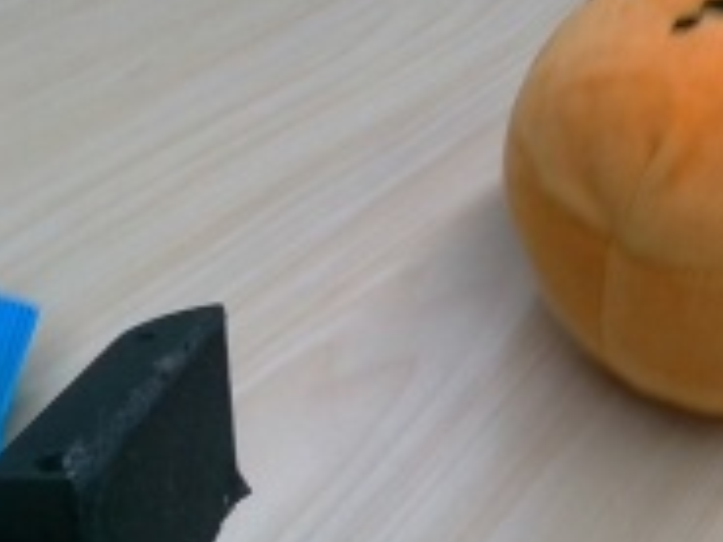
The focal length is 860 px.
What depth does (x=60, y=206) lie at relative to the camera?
0.963 ft

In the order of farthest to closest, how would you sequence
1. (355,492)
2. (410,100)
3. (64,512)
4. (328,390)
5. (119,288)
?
(410,100) > (119,288) > (328,390) > (355,492) > (64,512)

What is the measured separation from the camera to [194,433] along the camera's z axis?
0.089 metres

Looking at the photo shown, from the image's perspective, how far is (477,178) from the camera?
29.0 cm

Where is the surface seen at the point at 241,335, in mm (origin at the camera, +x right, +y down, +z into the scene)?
(-33, 18, 245)

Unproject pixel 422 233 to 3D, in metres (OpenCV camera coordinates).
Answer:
(0.020, -0.012, 0.272)

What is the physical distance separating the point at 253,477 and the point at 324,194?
111 millimetres

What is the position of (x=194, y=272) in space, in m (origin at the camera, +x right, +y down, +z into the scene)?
(-0.050, 0.001, 0.265)

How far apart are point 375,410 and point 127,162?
143 millimetres

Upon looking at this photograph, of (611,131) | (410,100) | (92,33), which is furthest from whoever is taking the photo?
(92,33)

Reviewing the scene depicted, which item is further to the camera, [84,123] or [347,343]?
[84,123]

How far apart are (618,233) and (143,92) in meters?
0.232

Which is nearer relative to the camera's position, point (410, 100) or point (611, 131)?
point (611, 131)

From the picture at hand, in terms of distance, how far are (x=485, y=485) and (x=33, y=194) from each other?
0.186 metres

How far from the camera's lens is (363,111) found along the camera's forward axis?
0.324m

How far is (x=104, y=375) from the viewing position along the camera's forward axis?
8.3cm

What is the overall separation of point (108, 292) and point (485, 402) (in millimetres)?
118

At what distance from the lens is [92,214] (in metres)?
0.289

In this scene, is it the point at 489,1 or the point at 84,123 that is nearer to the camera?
the point at 84,123

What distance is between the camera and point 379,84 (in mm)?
339

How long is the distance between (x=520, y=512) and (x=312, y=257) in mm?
107

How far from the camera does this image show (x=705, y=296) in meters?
0.160

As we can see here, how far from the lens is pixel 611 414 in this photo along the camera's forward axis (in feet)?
0.701
